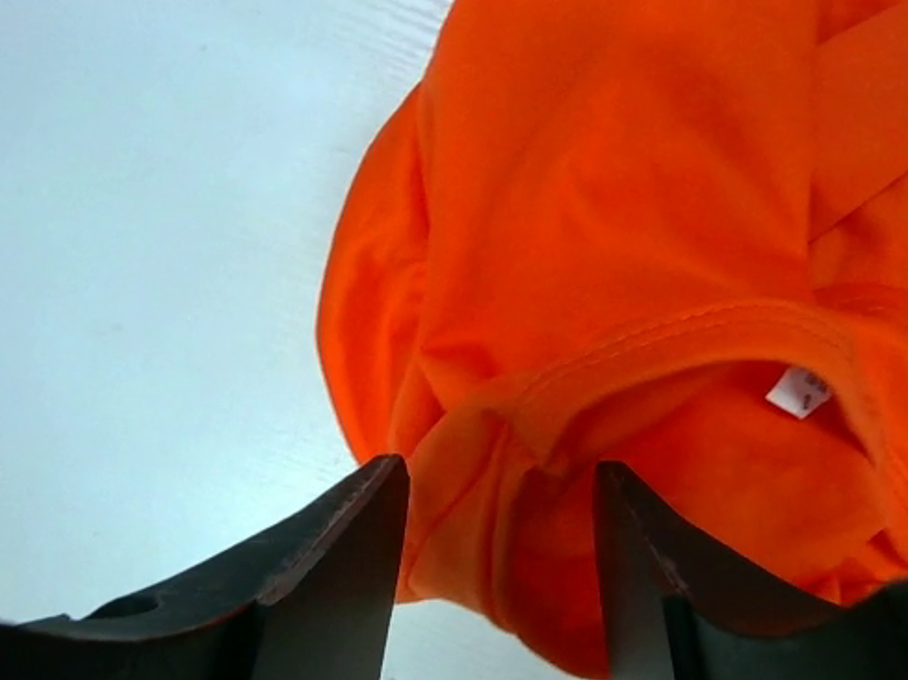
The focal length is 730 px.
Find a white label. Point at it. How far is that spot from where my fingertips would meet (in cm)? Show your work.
Where the fingertips would meet: at (494, 473), depth: about 14.9 cm
White label: at (799, 392), depth: about 16.6 cm
Ahead = object depth - fingertip depth = 16.6 - 14.9 = 1.7 cm
Right of the fingertips: about 6.9 cm
Down from the fingertips: about -1.6 cm
Straight-line distance = sqrt(ahead^2 + right^2 + down^2) = sqrt(1.7^2 + 6.9^2 + (-1.6)^2) = 7.3 cm
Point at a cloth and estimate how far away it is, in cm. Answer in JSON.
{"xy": [684, 166], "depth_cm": 19.3}
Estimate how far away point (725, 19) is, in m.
0.189
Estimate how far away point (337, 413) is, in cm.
22.7
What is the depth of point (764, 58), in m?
0.192
